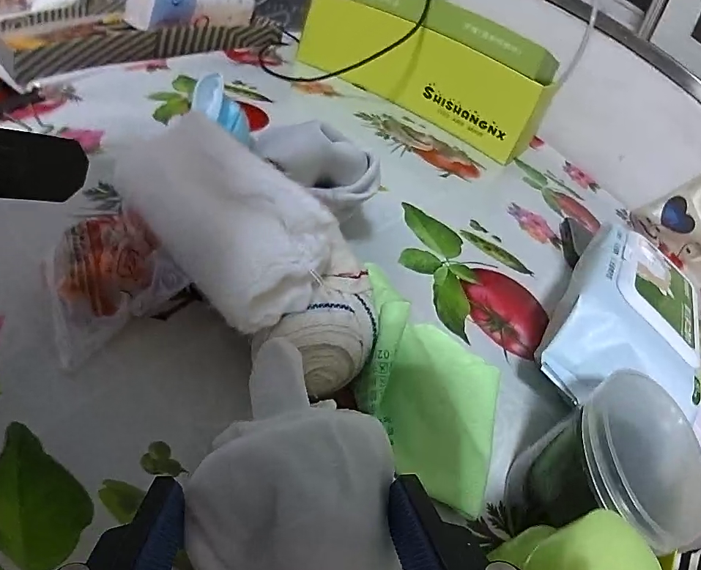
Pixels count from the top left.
What's the depth of the lidded plastic jar located at (644,458) in this frame, in centimeters? Leave out the unit.
Answer:
12.4
Work out how far the rolled beige sock located at (336,348) is from the camera's viewpoint. Give it in centimeters. Leave out the unit.
Answer:
13.9
Give me the depth of the cluttered striped tray located at (138,44). Give it in centimeters. Leave out the unit.
Answer:
37.9
Please tell me whether the white folded towel located at (241,223) or the spot at (608,142) is farther from the camera.
Answer:
spot at (608,142)
Where along the depth axis is the grey sock located at (299,531), counting from the camera, in centimeters? Leave out the unit.
Answer:
9.3
What distance is the packet located at (109,267) from the camera at, in centimeters? Leave out the unit.
Answer:
15.1
The spot at (70,223) from the green cloth located at (431,399), distance, in centimeters? Leave out the unit.
Answer:
18.9
